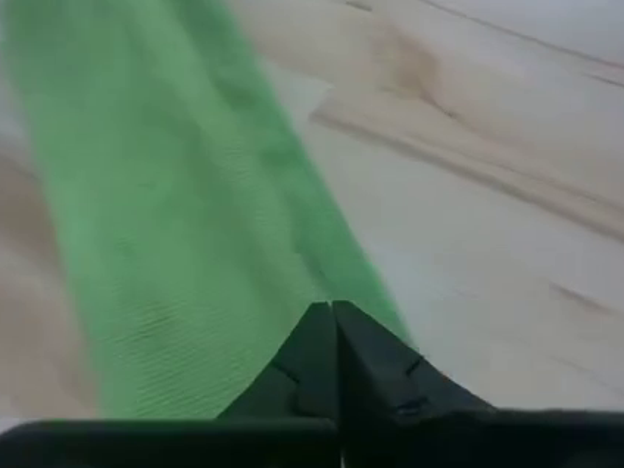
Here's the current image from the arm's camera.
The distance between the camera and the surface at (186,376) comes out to 16 centimeters.
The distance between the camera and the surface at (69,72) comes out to 22 centimeters.
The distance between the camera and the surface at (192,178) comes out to 19 centimeters.
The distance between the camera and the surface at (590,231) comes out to 17 centimeters.
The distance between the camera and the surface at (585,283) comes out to 16 centimeters.
